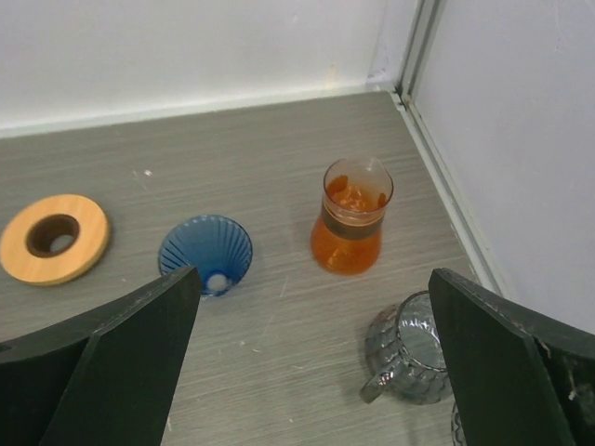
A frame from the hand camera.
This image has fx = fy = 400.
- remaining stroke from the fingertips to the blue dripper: 18.8 centimeters
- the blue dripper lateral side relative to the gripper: Left
